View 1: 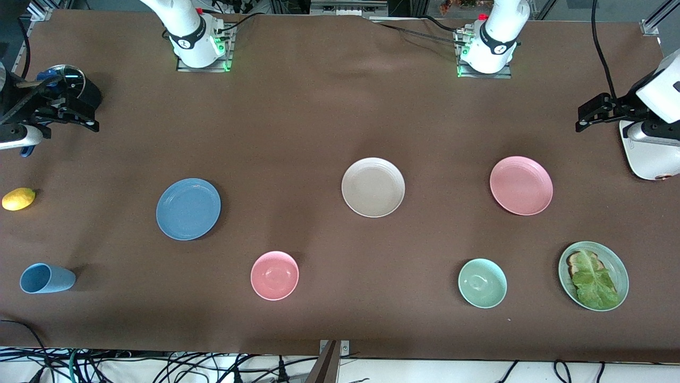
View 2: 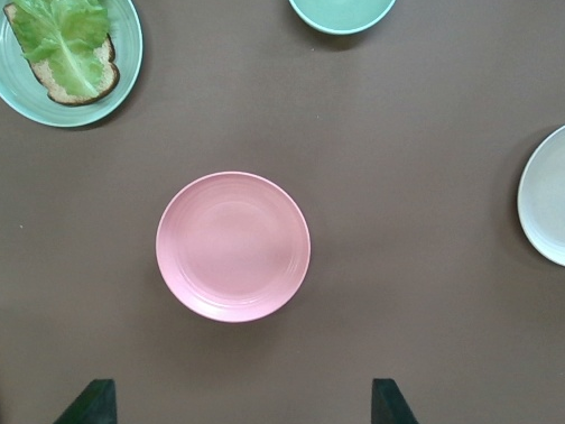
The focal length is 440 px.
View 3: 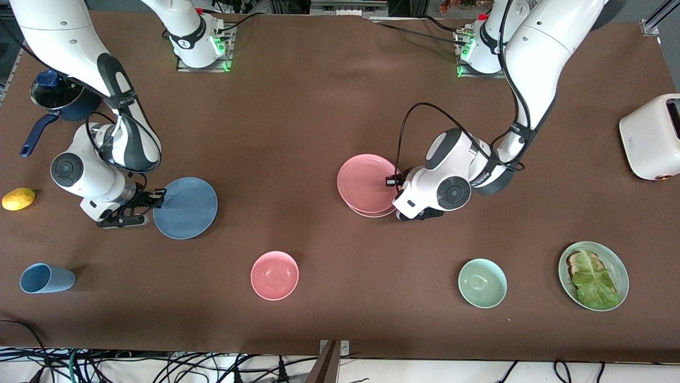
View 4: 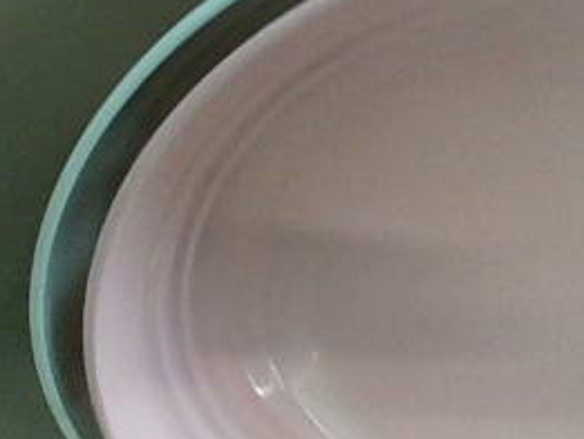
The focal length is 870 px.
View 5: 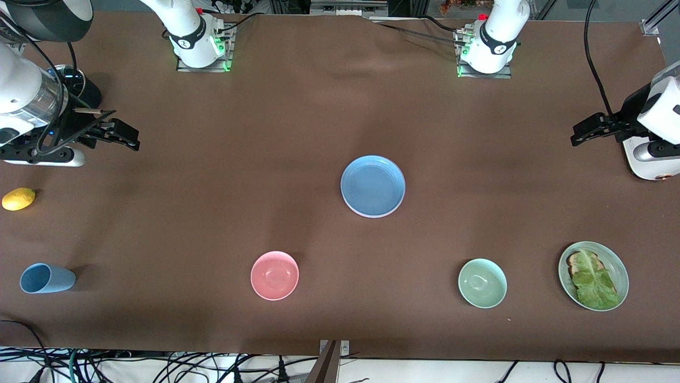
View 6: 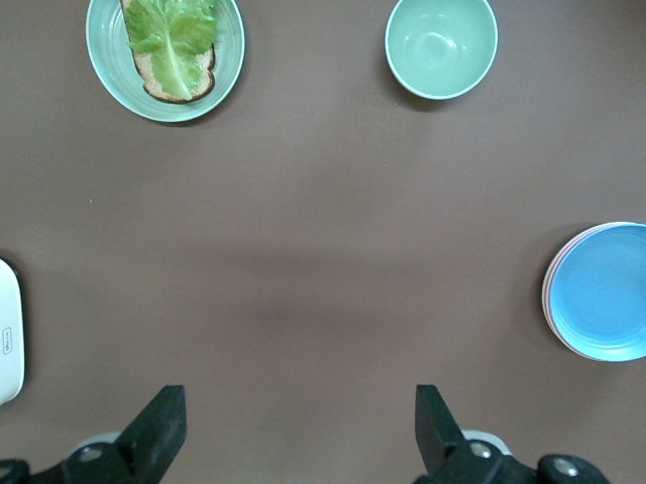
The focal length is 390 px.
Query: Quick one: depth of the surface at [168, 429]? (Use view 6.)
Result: Approximately 0.135 m
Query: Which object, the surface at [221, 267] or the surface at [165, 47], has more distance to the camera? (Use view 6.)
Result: The surface at [221, 267]
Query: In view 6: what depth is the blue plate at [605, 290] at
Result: Approximately 0.569 m
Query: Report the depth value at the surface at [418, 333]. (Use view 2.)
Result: Approximately 0.605 m
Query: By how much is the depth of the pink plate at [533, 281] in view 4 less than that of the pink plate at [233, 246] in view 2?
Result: 0.342 m
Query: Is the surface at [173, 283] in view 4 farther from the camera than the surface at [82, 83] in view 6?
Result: No
